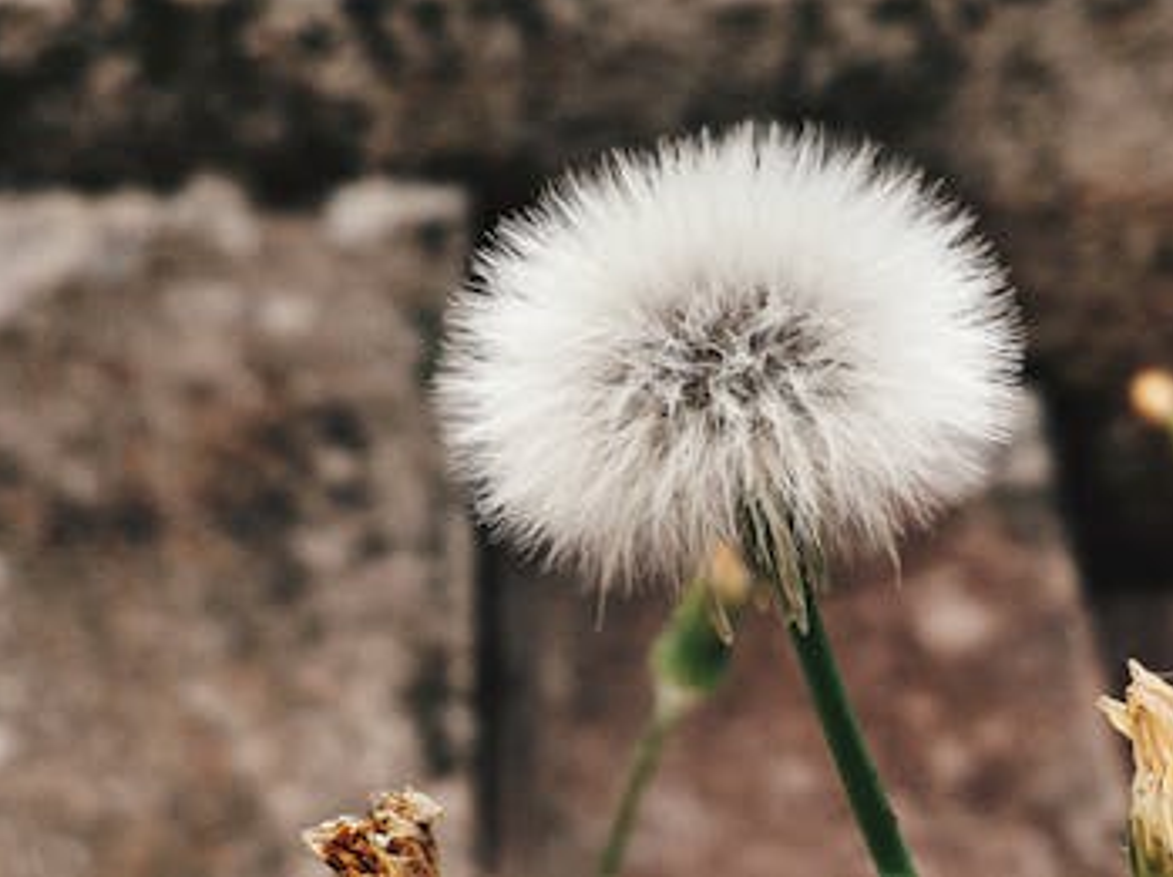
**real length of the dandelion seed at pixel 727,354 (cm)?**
2.9cm

